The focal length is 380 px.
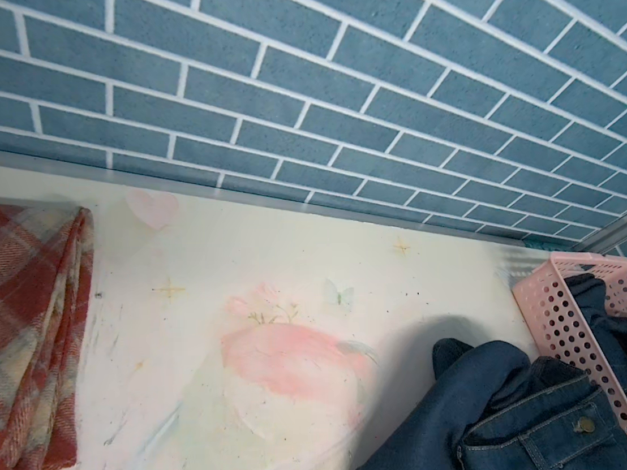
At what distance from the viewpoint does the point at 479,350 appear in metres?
0.418

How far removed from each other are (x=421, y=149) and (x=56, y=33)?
0.397 m

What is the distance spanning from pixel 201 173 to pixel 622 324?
26.25 inches

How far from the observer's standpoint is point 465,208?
25.37 inches

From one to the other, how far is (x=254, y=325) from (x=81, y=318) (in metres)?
0.155

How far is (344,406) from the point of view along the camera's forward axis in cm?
38.8

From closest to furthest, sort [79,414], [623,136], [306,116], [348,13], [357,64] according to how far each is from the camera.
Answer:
[79,414], [348,13], [357,64], [306,116], [623,136]

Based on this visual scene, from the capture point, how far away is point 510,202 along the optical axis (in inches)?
25.76

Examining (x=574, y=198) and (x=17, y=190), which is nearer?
(x=17, y=190)

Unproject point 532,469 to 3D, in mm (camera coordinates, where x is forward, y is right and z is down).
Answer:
(368, 224, 226)

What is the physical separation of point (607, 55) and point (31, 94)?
1.933 ft

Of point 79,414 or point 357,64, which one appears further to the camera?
point 357,64

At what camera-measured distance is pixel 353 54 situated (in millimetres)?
380

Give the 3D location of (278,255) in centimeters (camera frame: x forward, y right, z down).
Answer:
(45.2, -4.3, 2.6)

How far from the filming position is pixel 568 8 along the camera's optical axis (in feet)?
1.250

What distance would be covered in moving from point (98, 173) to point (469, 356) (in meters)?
0.445

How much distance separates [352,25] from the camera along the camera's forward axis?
0.357 metres

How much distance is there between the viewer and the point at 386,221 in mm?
572

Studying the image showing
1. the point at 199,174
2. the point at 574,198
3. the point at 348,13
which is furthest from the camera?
the point at 574,198

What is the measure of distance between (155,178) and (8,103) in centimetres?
13.9

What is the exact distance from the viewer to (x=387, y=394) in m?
0.418

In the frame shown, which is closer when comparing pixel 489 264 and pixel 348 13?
pixel 348 13

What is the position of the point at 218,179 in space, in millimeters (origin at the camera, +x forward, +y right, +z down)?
(486, -120, -62)
